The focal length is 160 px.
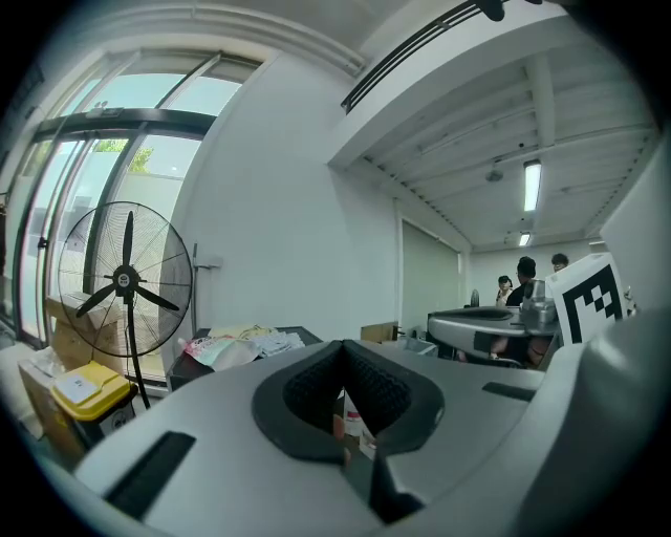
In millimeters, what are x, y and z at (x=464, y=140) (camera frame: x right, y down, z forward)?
(1309, -1313, 1113)

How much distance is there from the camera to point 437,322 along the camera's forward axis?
0.137 meters

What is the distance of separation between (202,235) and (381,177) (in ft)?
6.338

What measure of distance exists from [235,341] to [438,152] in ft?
7.611

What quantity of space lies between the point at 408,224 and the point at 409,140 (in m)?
1.431

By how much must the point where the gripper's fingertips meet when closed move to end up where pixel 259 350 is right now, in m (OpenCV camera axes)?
(-0.290, 0.248, 0.380)

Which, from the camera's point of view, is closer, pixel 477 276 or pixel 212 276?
pixel 212 276

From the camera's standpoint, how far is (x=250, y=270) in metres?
1.029

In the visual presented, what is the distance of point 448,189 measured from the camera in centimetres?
201.3

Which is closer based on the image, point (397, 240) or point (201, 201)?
point (201, 201)

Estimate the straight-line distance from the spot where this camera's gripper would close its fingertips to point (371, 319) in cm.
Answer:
171.4

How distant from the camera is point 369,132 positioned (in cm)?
105.0

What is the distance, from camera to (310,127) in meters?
1.340

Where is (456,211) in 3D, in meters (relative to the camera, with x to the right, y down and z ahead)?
(2.320, -1.084, 2.614)

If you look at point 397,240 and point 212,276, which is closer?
point 212,276

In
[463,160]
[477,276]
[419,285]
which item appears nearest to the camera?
[463,160]

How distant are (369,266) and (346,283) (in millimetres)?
365

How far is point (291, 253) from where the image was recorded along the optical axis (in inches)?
47.87

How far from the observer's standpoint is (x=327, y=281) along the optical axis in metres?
1.395

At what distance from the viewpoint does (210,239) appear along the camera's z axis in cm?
87.7

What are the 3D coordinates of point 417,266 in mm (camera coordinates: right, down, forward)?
(1383, 12, 2608)

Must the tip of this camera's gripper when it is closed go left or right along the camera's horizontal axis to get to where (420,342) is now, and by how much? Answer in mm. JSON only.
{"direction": "right", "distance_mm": 935}

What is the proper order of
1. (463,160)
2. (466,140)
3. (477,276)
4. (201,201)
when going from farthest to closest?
(477,276)
(463,160)
(466,140)
(201,201)

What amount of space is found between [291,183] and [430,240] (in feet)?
9.564

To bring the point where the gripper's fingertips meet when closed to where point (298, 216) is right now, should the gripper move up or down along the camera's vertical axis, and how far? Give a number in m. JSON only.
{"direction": "up", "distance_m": 0.465}

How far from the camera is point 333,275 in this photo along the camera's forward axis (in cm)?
143.5

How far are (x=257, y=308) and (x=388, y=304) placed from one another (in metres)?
1.468
